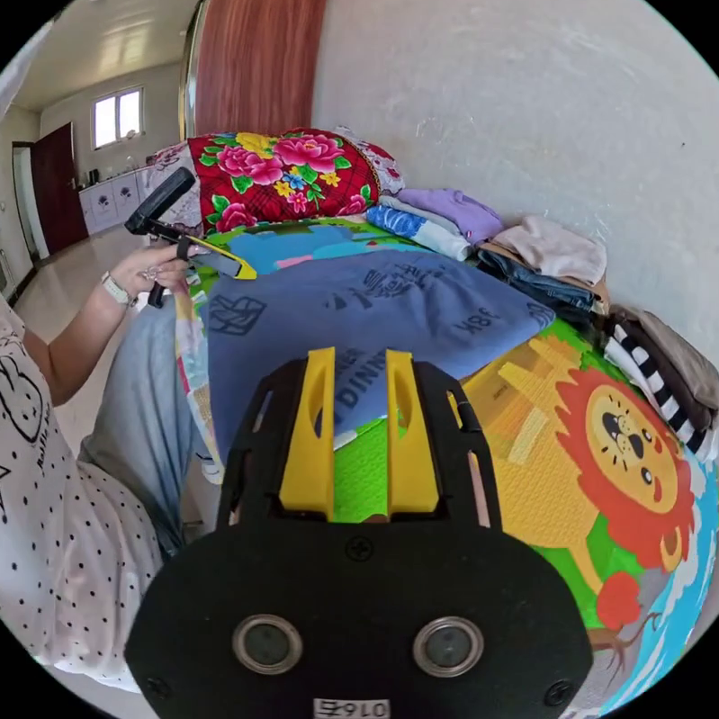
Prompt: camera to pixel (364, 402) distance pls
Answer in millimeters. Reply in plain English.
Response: That's 230 millimeters.

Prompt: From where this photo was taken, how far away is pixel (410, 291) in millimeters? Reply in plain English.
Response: It's about 425 millimeters away.

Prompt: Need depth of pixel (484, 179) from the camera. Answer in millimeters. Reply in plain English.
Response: Roughly 722 millimeters from the viewpoint.

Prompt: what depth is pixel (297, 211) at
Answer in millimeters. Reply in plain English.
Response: 699 millimeters from the camera.

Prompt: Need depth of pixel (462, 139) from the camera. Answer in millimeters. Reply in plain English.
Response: Pixel (462, 139) sits about 693 millimeters away.

